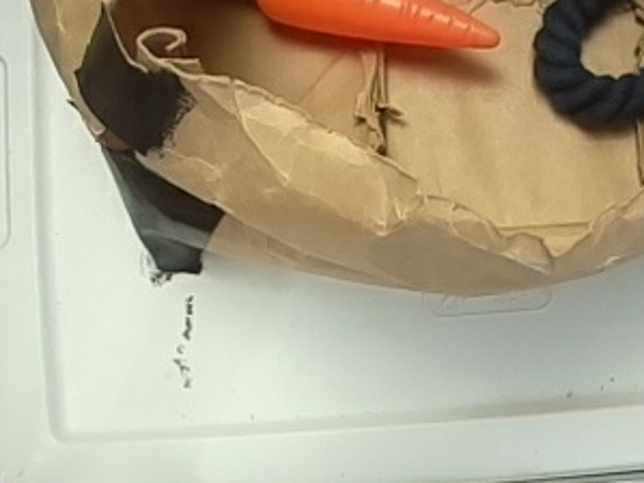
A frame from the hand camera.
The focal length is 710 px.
Estimate depth: the spot at pixel (141, 421). No need to be exact. Approx. 29 centimetres.
I'm wondering how far the spot at pixel (235, 164) is from the spot at pixel (46, 87). No need to be exact. Approx. 18 centimetres.
How far back from the lens is the spot at pixel (235, 164)? No need to be exact. Approx. 17 centimetres.
